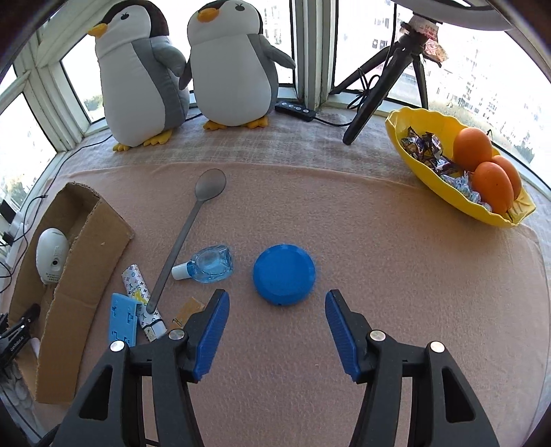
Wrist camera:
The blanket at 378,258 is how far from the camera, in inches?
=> 6.9 inches
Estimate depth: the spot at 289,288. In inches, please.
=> 6.2 inches
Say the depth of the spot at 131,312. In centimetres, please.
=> 14.6 centimetres
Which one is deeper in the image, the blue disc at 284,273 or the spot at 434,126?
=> the spot at 434,126
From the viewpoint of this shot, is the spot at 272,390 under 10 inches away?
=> yep
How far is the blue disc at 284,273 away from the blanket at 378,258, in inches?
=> 3.4 inches
